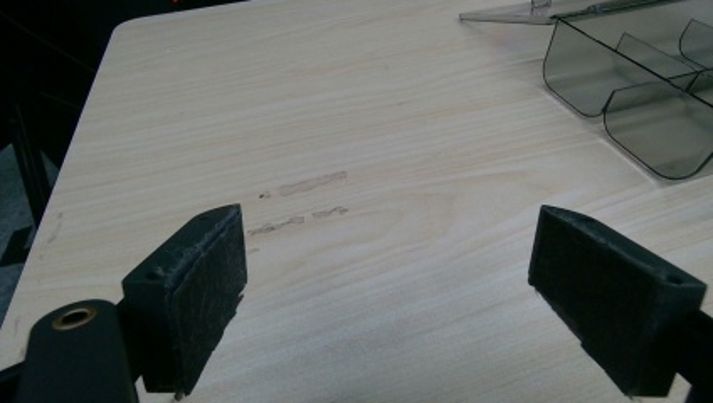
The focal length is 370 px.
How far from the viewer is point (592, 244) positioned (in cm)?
7.7

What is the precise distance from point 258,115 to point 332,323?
0.17 m

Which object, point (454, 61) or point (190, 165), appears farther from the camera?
point (454, 61)

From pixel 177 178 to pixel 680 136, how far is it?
0.28 meters

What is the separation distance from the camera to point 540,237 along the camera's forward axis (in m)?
0.09

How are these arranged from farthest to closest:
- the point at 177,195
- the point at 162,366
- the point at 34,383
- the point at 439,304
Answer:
the point at 177,195
the point at 439,304
the point at 162,366
the point at 34,383

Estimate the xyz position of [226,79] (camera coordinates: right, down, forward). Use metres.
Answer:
(-0.107, -0.100, 0.299)

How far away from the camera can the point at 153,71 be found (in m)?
0.32

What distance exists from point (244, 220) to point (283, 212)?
0.070ft

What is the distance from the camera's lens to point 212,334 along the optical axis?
0.08 meters

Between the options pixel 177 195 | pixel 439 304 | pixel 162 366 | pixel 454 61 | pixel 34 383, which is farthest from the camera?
pixel 454 61

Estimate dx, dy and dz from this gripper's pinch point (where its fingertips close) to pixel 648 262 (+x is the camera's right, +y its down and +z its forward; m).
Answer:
(0.045, 0.004, -0.046)

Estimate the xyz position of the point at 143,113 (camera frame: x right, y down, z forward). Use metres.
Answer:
(-0.160, -0.067, 0.273)

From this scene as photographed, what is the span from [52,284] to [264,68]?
215mm

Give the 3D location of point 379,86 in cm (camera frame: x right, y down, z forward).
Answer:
(1.7, -8.9, 28.0)

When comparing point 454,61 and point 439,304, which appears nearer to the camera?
point 439,304

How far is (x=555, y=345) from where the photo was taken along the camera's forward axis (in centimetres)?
14.6

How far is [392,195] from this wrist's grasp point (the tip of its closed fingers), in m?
0.09

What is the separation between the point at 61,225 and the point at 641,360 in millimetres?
259

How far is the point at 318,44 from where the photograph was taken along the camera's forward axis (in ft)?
1.09

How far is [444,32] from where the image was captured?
13.09 inches

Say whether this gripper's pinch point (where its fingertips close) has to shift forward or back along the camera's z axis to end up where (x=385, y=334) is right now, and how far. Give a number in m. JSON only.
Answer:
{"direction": "forward", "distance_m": 0.040}

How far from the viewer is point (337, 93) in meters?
0.28

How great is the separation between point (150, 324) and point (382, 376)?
0.10m

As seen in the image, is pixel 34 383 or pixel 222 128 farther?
pixel 222 128

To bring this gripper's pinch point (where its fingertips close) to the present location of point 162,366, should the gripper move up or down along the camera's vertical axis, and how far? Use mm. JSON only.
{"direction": "down", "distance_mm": 23}

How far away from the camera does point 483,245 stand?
179mm
